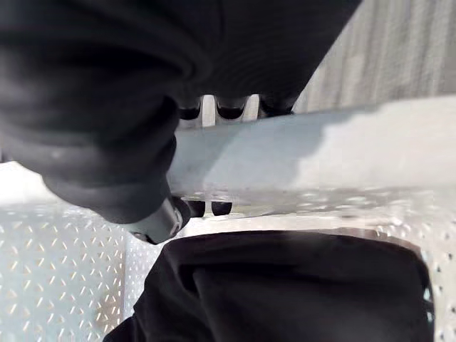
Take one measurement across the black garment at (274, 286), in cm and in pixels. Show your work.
Physical size ~ 19.0 cm
Edge pixels: (144, 286), (431, 286)
Apparent size = 431 - 144 = 287 px
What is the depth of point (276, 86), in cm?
7.7
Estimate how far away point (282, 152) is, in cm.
7.9
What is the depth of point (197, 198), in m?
0.107
